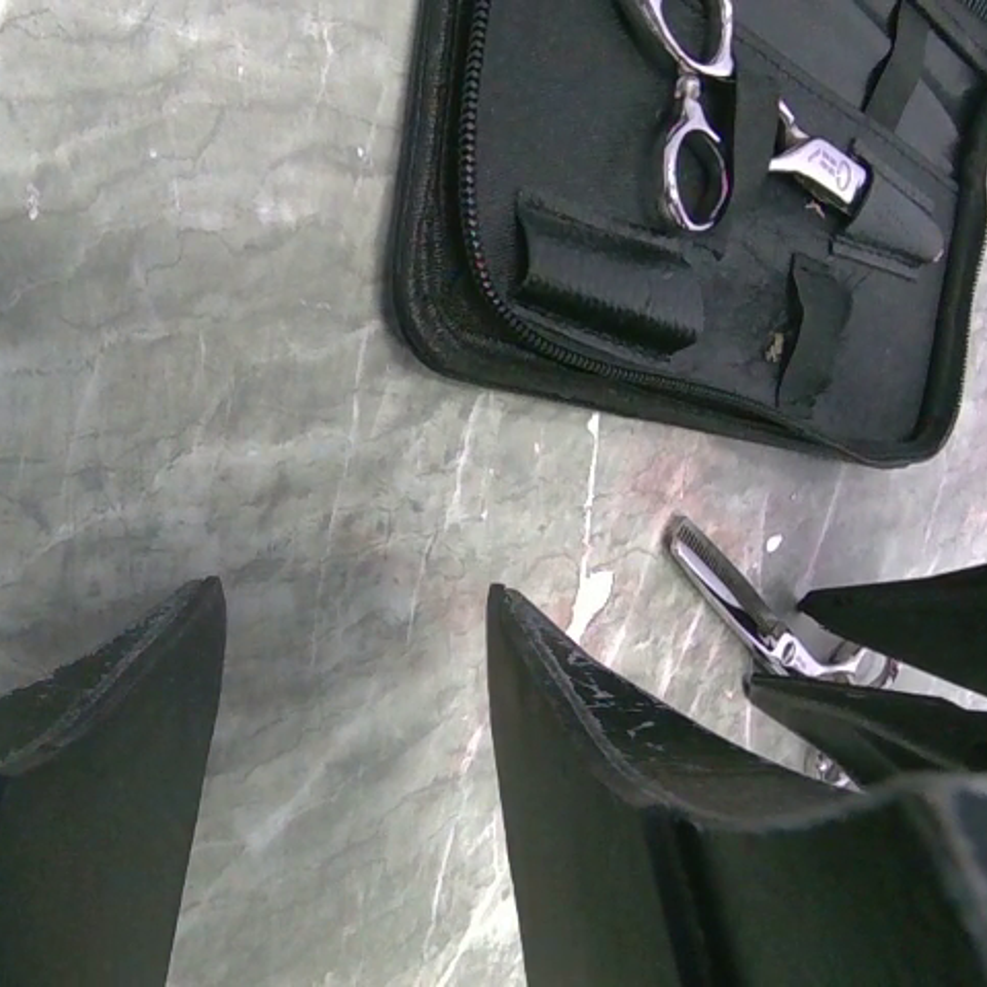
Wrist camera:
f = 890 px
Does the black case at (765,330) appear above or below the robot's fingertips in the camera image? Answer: above
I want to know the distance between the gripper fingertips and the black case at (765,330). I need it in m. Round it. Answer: 0.14
